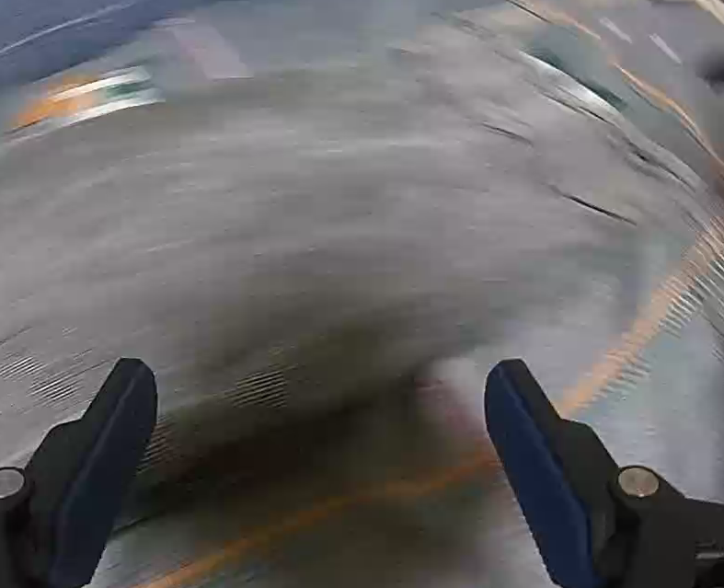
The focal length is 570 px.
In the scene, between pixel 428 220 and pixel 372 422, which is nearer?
pixel 372 422

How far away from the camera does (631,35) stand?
0.39 meters

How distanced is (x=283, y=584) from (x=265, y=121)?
0.22 meters

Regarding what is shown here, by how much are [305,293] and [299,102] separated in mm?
124

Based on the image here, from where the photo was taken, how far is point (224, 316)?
0.705 ft

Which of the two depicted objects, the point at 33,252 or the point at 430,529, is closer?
the point at 430,529

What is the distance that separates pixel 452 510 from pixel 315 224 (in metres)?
0.13

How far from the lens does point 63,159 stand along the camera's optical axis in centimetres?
26.1

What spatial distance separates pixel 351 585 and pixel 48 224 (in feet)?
0.67

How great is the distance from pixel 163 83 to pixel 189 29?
6.8 centimetres

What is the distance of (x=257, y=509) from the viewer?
193 millimetres

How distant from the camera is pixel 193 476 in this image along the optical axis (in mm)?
196

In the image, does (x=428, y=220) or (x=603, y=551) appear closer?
(x=603, y=551)

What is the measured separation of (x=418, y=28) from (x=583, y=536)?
33.4 centimetres

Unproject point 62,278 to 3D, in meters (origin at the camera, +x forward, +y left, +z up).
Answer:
(0.224, 0.131, 0.004)

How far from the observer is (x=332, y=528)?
0.633 ft

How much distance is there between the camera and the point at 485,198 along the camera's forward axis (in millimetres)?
267

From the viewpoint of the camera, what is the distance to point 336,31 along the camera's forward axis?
353mm

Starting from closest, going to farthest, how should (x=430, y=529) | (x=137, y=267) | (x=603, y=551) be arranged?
(x=603, y=551) < (x=430, y=529) < (x=137, y=267)

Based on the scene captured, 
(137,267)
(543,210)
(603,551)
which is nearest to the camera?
(603,551)

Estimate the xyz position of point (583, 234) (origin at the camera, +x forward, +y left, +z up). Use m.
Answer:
(0.263, -0.109, 0.027)

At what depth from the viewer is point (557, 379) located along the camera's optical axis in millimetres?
229

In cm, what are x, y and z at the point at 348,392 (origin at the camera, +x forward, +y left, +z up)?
(21.3, 0.5, -3.8)
